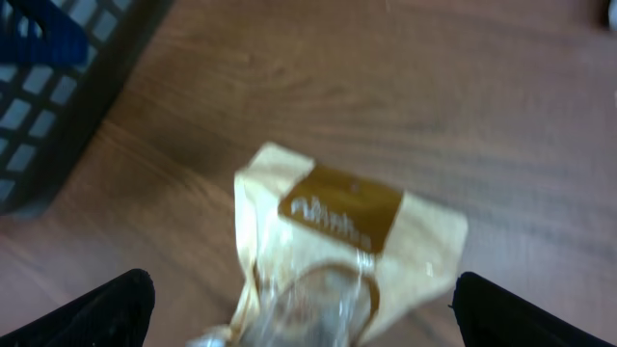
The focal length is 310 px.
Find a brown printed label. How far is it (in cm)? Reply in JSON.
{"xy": [339, 203], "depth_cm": 20.9}
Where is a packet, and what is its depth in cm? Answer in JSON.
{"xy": [350, 246], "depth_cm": 19.2}
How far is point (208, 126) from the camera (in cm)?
29.5
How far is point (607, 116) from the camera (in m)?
0.198
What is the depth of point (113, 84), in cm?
33.8
